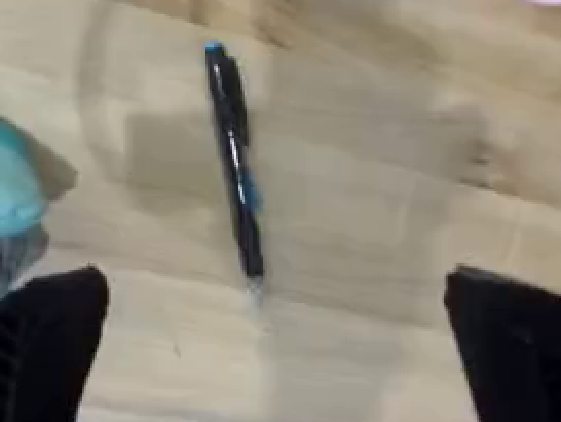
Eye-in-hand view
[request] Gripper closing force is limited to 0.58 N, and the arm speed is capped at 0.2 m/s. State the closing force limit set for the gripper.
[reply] 0.58 N
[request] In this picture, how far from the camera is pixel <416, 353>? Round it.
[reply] 46 centimeters
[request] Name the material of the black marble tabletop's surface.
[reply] Pale wood, not black marble.
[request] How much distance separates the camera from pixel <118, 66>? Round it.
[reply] 39 centimeters
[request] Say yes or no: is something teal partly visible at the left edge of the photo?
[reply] Yes, a teal object is partly visible at the left edge.
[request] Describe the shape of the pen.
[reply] Long, thin and straight.
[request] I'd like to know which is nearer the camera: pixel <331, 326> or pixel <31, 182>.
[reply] Pixel <31, 182>
